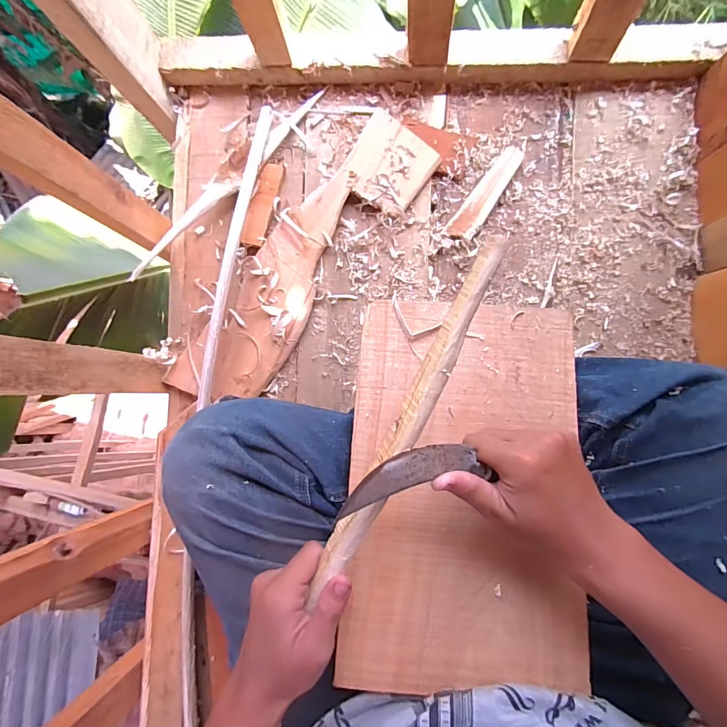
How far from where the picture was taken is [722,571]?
33.3 cm

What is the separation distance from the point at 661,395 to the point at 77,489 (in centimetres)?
201.3

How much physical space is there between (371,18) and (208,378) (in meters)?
1.173

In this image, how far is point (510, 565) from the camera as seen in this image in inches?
13.54

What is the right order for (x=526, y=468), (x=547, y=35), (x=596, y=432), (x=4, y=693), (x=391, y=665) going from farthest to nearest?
(x=4, y=693), (x=547, y=35), (x=596, y=432), (x=391, y=665), (x=526, y=468)

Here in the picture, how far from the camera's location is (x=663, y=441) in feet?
1.121

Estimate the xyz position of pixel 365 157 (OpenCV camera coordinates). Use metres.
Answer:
(0.003, -0.275, 0.553)

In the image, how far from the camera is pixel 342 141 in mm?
582

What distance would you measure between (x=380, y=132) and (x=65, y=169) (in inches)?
14.42

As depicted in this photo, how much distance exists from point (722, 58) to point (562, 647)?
2.198ft

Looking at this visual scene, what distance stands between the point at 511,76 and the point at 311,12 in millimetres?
893

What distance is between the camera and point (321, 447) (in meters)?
0.372

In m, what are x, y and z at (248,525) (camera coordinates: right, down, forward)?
(-0.095, 0.135, 0.343)

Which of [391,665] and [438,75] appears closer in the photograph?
[391,665]

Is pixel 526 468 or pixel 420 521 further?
pixel 420 521

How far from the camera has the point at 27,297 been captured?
0.611 m

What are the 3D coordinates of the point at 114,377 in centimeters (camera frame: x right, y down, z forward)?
(-30.0, 1.7, 49.7)

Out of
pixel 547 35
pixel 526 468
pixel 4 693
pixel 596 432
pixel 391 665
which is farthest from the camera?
pixel 4 693

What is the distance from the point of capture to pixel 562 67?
20.88 inches

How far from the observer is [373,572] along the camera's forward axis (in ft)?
1.119

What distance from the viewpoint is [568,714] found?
30.4 cm

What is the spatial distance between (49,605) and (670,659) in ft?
6.613
